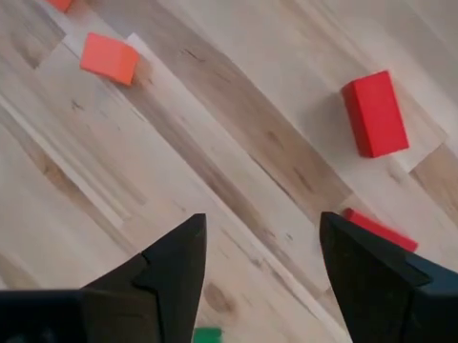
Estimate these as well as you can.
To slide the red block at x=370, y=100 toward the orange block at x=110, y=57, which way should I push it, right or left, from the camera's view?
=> left
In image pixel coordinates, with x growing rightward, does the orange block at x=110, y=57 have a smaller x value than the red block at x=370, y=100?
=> yes
